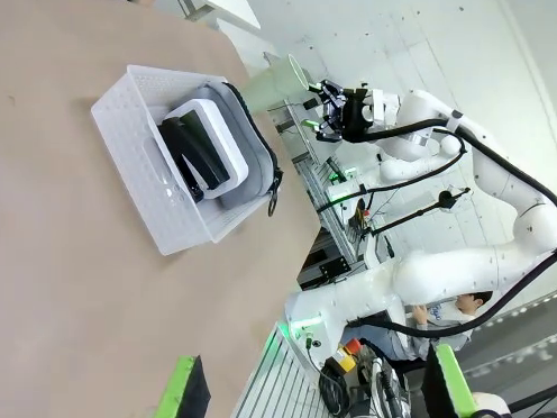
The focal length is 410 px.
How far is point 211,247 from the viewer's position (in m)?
0.552

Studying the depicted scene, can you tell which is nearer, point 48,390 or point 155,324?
point 48,390

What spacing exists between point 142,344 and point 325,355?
2.300 ft

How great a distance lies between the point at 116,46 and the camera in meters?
0.524

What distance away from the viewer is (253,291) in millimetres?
610

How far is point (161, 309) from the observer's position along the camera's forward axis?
410mm

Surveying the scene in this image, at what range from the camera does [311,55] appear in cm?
290.5

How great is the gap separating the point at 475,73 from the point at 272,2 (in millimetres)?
1596

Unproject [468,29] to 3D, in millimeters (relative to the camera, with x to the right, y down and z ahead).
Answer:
(1383, -1336, 2574)

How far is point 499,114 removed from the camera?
274.3cm

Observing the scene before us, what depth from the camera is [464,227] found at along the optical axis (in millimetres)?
3174

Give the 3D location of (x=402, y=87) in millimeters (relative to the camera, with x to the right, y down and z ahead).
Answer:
(915, -914, 2847)

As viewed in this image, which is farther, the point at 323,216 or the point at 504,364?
the point at 504,364

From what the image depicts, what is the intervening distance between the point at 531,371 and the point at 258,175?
3.230m

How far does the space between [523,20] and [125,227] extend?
3030 millimetres

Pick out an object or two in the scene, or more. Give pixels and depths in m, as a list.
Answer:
- basket (139,151): 0.416 m

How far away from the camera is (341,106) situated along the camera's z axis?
3.059 feet

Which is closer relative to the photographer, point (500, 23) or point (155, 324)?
point (155, 324)
